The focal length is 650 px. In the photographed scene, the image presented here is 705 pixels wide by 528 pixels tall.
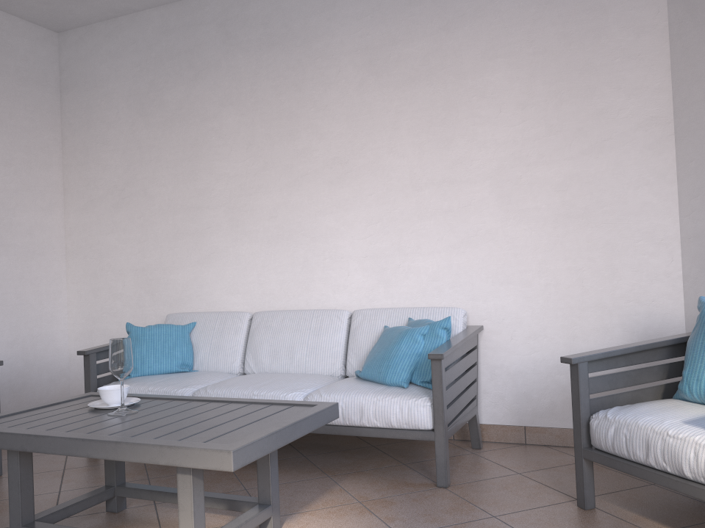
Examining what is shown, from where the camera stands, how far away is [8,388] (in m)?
4.42

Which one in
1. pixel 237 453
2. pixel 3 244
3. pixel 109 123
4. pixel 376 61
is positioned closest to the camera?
pixel 237 453

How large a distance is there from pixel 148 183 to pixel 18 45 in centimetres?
136

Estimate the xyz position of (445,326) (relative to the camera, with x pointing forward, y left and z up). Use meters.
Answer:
(3.18, -0.45, -0.30)

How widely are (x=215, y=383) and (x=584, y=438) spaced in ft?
6.37

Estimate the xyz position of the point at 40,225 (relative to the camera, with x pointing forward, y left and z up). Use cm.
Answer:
(471, 226, 28)

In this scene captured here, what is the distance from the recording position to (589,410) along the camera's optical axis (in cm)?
256

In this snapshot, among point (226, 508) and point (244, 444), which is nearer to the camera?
point (244, 444)

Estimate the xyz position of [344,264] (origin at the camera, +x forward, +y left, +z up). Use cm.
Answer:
(397, 5, 0)

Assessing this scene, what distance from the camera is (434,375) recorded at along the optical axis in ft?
9.51

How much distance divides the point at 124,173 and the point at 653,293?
11.6ft

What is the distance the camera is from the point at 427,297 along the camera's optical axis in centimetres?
376

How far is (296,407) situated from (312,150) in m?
2.04

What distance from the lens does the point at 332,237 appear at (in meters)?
4.00

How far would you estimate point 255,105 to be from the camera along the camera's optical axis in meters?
4.23

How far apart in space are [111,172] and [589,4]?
11.0 feet

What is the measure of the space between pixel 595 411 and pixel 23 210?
3.96m

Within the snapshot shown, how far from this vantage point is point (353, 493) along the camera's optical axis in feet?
9.38

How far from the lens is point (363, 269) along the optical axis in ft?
12.9

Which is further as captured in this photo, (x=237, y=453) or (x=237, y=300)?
(x=237, y=300)

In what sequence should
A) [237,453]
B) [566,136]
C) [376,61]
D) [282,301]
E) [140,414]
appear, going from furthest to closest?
[282,301] → [376,61] → [566,136] → [140,414] → [237,453]

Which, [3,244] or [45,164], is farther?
[45,164]

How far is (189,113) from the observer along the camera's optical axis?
14.6 ft
